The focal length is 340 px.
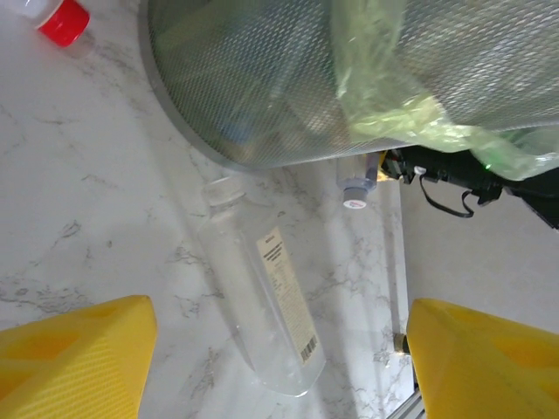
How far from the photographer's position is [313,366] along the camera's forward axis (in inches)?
12.36

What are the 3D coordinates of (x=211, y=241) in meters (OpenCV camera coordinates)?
(-0.060, 0.030, 0.308)

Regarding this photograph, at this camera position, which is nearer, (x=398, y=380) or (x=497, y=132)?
(x=497, y=132)

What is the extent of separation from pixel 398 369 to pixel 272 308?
0.453 m

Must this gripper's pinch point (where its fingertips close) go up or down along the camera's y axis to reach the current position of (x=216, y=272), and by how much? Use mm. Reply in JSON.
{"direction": "down", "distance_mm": 28}

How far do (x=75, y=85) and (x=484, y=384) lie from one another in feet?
0.894

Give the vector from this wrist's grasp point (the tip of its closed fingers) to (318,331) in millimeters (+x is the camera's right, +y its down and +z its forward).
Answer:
(49, 126, 334)

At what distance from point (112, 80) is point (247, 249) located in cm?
16.4

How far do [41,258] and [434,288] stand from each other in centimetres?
72.3

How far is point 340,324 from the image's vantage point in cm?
47.4

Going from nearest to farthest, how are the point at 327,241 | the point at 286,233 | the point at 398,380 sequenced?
the point at 286,233, the point at 327,241, the point at 398,380

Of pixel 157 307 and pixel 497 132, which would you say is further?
pixel 157 307

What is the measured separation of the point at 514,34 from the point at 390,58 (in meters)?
0.052

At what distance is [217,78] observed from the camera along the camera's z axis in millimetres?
249

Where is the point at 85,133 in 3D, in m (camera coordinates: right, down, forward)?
(-0.134, -0.051, 0.235)

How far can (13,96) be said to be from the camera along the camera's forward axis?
0.204 metres

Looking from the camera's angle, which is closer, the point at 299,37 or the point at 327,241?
the point at 299,37

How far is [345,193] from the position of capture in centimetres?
50.5

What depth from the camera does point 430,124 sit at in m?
0.191

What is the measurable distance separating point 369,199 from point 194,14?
44.1cm

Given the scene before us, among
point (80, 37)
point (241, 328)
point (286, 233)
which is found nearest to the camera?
point (80, 37)

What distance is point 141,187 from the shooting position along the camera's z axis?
26.3 centimetres

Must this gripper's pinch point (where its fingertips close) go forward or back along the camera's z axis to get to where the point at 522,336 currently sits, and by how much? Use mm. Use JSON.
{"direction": "back", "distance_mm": 25}

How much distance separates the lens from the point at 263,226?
0.287m

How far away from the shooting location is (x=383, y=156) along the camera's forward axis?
48.8cm

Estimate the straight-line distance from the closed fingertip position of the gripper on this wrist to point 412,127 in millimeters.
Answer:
147

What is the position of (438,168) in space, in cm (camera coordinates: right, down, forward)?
(19.6, -4.9, 41.6)
